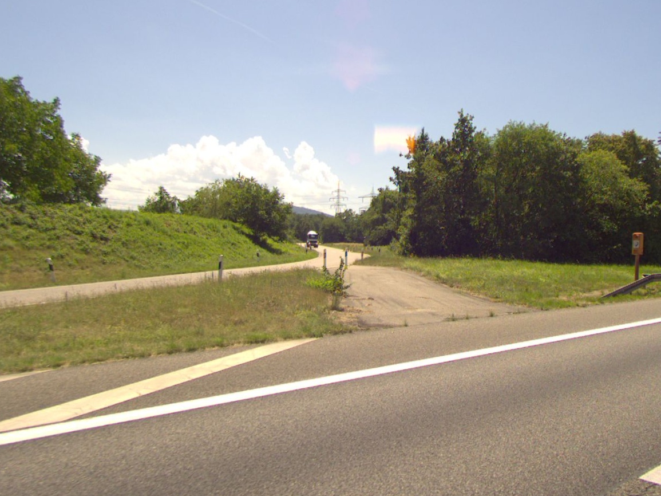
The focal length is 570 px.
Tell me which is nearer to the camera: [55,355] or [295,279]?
[55,355]

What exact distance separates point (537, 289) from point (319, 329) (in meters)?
10.8

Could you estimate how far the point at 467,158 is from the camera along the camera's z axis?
41.9 metres

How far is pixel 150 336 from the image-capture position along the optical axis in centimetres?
1051

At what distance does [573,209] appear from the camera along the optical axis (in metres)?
40.1

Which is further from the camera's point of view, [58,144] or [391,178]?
[391,178]

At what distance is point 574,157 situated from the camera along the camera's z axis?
42.7m

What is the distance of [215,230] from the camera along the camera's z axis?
4796 centimetres

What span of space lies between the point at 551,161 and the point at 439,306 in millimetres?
30107

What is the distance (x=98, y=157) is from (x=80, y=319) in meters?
34.4

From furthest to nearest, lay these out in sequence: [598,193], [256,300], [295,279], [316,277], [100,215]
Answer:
1. [598,193]
2. [100,215]
3. [316,277]
4. [295,279]
5. [256,300]

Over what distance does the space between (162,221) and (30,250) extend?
47.7ft

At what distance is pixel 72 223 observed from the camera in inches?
1226

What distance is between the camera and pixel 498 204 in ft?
141

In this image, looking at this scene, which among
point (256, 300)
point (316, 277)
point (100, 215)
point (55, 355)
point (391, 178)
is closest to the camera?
point (55, 355)

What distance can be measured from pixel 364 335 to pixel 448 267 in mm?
14176

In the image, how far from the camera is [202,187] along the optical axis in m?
72.4

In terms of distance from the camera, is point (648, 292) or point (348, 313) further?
point (648, 292)

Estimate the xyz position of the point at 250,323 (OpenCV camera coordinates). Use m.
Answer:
(-1.66, 1.51, 11.95)

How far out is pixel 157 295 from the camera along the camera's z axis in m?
14.1

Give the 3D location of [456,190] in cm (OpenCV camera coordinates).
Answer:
(960, -420, 4295)

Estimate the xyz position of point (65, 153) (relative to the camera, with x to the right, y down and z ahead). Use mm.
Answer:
(-16104, -5522, 35306)

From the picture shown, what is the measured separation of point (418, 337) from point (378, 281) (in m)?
11.6
